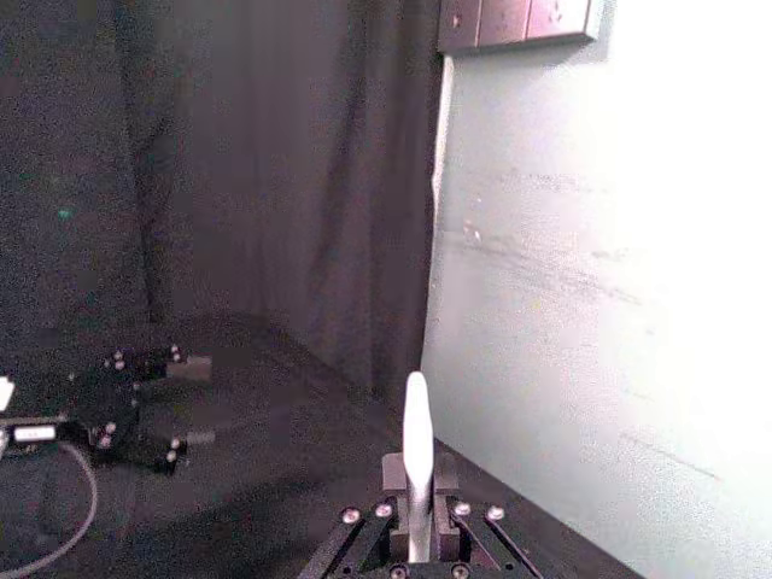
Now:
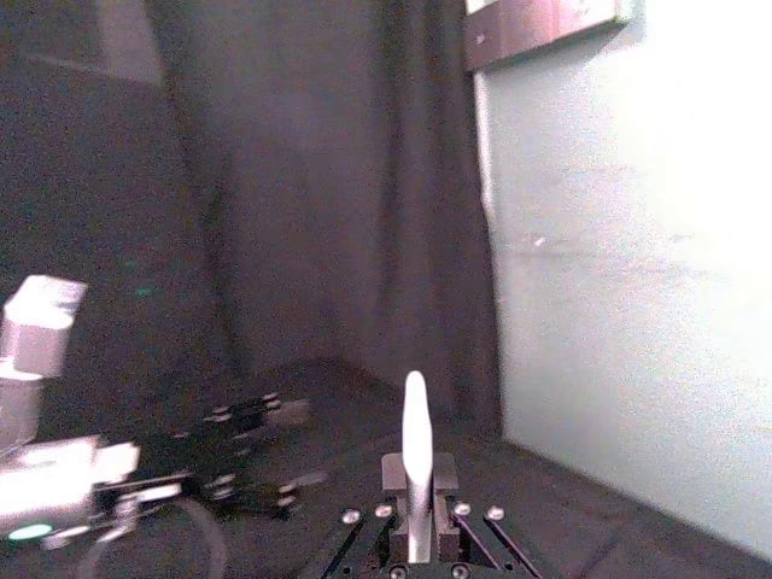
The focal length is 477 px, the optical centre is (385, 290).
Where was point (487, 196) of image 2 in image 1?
[435, 180]
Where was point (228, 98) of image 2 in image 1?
[182, 22]
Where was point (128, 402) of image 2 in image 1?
[23, 329]
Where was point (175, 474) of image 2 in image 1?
[50, 417]
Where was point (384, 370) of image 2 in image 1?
[306, 337]
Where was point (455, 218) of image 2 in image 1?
[401, 197]
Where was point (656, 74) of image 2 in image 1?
[612, 94]
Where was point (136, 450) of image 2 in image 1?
[11, 387]
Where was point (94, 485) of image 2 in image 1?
out of view
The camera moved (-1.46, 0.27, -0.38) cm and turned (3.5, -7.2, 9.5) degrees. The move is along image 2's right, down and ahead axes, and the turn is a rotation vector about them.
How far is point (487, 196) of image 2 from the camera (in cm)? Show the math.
Same point in image 1: (435, 180)
Lens distortion: small
Without the rotation = (435, 180) rotated by (-3.5, 7.2, -9.5) degrees = (479, 197)
Shift in x = 479 − 487 = -8 px, too small to triangulate
Depth by eye ≈ 87.2 cm
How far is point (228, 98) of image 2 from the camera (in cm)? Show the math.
Same point in image 1: (182, 22)
Lens distortion: small
Without the rotation = (182, 22) rotated by (-3.5, 7.2, -9.5) degrees = (219, 100)
Shift in x = 219 − 228 = -9 px, too small to triangulate
Depth by eye ≈ 73.5 cm
